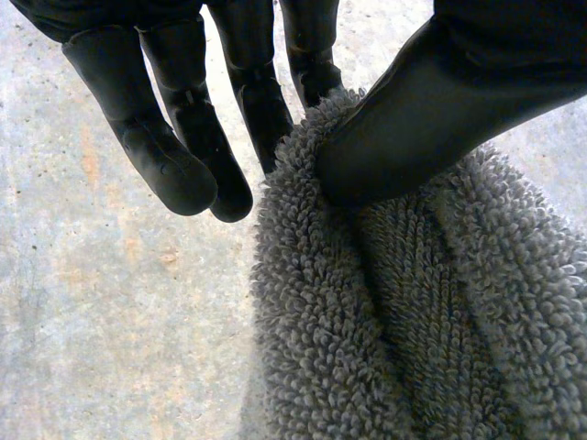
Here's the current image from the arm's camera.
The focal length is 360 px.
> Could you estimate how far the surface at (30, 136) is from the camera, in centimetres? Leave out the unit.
58.2
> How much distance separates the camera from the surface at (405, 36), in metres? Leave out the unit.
0.782
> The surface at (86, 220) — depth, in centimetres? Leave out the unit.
57.9
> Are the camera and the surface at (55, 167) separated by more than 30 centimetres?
Yes.
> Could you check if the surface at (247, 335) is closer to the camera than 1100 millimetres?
Yes.
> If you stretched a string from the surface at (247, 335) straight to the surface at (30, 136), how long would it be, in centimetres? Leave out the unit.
48.2
